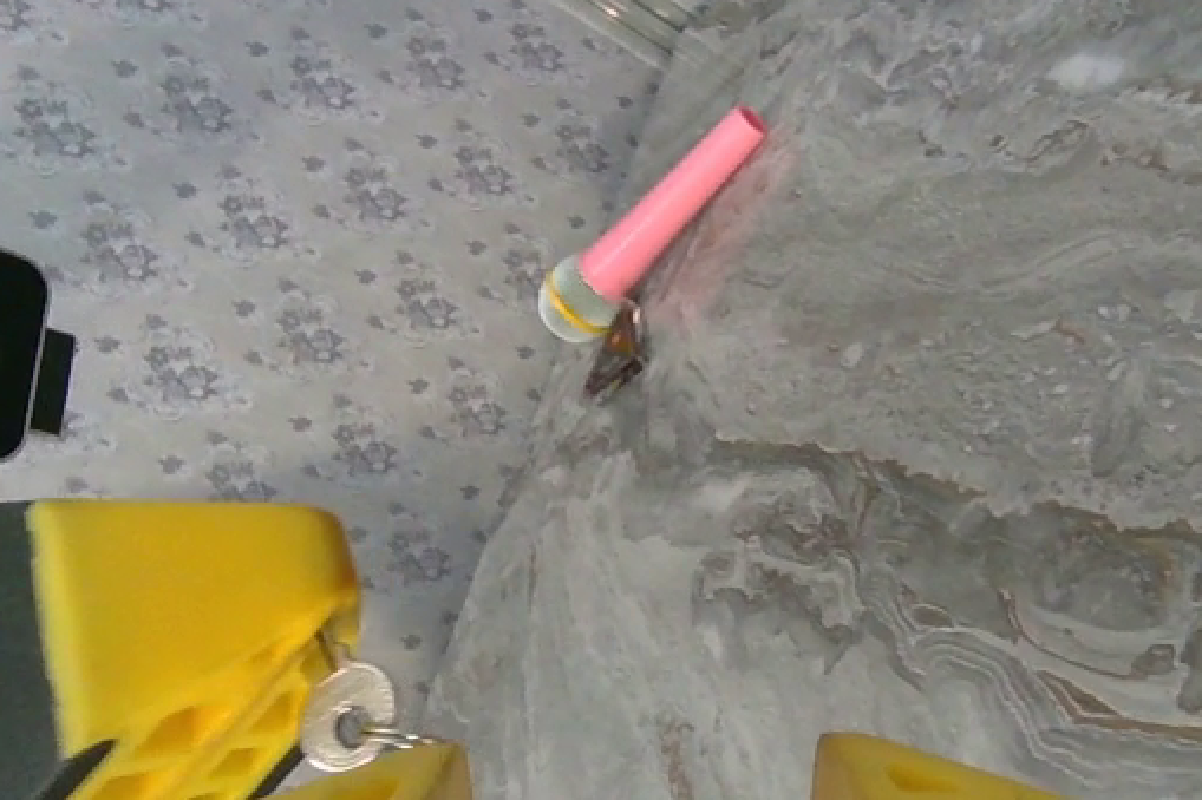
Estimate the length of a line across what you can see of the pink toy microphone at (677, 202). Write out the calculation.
Physical size ~ 17.6 cm
Endpoints: (550, 330), (758, 121)
Size in the image = sqrt((758 - 550)**2 + (330 - 121)**2) = 295 px
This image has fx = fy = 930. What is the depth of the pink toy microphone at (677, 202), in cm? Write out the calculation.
Depth = focal length * physical size / size in the image = 930 * 17.6 / 295 = 55.5 cm
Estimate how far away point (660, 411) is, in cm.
46.6
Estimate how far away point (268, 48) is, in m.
0.65
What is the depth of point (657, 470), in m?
0.44
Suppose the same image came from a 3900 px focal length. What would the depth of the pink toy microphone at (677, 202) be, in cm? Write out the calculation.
Depth = focal length * physical size / size in the image = 3900 * 17.6 / 295 = 232.7 cm
